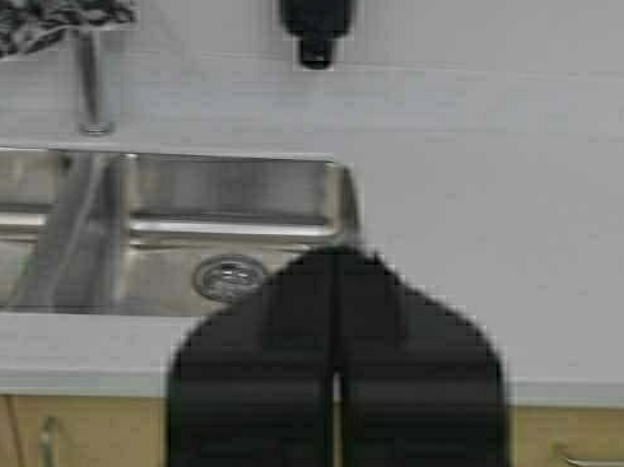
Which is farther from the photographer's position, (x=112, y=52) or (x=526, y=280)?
(x=112, y=52)

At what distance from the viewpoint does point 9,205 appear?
1.202 m

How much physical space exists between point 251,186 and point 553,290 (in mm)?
463

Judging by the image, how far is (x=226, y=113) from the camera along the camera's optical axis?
49.20 inches

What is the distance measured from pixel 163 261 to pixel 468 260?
441 mm

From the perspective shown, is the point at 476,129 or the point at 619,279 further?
the point at 476,129

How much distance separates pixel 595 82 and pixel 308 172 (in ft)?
1.469

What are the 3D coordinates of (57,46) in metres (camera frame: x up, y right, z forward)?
(0.262, -0.354, 1.197)

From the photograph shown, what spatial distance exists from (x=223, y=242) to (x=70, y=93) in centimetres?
30.9

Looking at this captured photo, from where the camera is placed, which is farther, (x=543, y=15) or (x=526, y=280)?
(x=543, y=15)

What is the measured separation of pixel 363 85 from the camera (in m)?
1.234

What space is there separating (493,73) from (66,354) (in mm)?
746

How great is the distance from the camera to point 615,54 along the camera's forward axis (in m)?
1.216

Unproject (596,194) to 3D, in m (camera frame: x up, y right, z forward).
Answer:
(0.053, 0.379, 1.115)

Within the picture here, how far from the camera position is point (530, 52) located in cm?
121.5

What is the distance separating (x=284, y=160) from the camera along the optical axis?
1.171 m

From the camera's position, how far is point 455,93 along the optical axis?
1.240 m

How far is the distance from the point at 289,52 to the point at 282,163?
16.6 cm

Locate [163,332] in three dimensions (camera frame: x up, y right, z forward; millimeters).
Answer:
(-95, -142, 817)

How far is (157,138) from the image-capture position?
119.3 centimetres

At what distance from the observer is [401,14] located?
1.186 m
